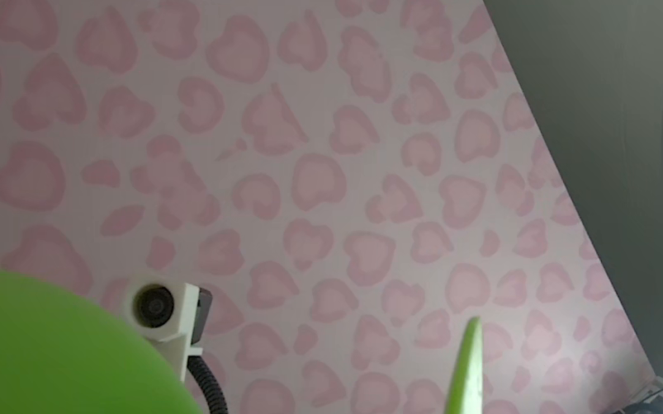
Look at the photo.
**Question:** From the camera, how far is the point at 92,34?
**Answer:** In this image, the depth of the point at 92,34 is roughly 27 inches.

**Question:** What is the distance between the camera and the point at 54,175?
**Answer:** In camera coordinates, the point at 54,175 has a depth of 27 inches.

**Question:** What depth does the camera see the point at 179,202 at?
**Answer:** The point at 179,202 lies at roughly 28 inches from the camera.

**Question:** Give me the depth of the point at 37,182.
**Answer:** Relative to the camera, the point at 37,182 sits at a depth of 27 inches.

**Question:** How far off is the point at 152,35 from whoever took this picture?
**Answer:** The point at 152,35 lies at roughly 27 inches from the camera.

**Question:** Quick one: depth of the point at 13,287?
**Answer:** The camera sees the point at 13,287 at a depth of 4 inches.

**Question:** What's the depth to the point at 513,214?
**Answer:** The camera depth at the point at 513,214 is 31 inches.

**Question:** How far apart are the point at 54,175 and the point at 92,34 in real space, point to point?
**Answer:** The actual distance between the point at 54,175 and the point at 92,34 is close to 6 inches.

